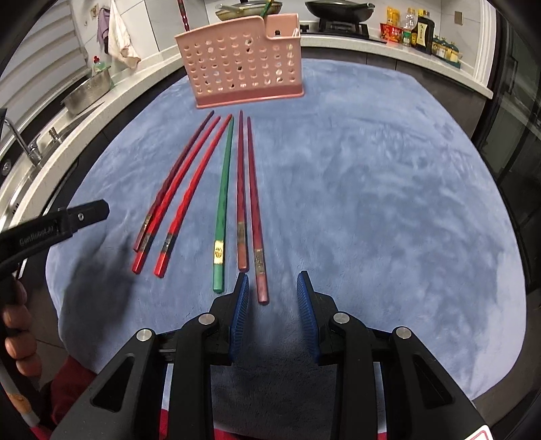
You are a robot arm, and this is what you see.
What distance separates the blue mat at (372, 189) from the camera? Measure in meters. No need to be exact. 0.18 m, roughly.
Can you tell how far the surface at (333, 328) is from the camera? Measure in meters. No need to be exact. 0.08 m from the camera.
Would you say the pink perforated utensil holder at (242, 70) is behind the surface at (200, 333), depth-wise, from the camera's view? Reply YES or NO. YES
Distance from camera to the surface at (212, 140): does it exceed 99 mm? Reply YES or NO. YES
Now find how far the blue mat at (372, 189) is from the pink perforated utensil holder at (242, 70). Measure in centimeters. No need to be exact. Straight line: 25 cm.
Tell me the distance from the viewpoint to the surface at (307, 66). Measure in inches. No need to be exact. I'd estimate 15 in.
